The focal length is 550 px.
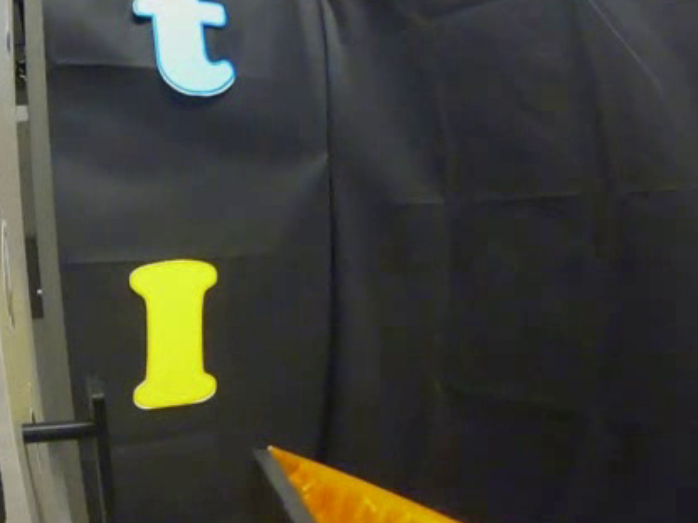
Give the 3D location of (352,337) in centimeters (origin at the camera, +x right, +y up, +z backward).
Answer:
(1.3, -17.2, -110.2)

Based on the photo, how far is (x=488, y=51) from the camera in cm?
91.5

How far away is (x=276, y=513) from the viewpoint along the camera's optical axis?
12.7 centimetres

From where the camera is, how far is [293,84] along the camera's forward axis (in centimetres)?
108.2

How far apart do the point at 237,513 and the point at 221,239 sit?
638mm

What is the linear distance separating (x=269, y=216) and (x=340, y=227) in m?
0.167

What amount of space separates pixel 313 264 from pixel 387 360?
263mm

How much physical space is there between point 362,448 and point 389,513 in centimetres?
101.9

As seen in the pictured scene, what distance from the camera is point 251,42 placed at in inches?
40.32

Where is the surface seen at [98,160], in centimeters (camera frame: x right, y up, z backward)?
(-40.8, 19.2, -80.4)

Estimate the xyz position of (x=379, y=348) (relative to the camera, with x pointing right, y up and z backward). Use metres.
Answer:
(0.067, -0.191, -1.061)

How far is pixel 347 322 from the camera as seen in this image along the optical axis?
3.639 feet

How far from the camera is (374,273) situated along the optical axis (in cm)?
107.4

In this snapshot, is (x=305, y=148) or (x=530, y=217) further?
(x=305, y=148)

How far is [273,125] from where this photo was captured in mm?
1039

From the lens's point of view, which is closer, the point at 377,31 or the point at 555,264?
the point at 555,264

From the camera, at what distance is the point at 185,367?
36.08 inches

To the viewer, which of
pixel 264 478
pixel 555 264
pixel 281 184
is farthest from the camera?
pixel 281 184

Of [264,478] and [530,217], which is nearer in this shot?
[264,478]

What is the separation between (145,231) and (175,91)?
30.3 centimetres

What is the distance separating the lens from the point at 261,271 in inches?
39.81

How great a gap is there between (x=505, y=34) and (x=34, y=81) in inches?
32.38

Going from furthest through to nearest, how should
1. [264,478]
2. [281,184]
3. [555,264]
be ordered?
[281,184] > [555,264] > [264,478]
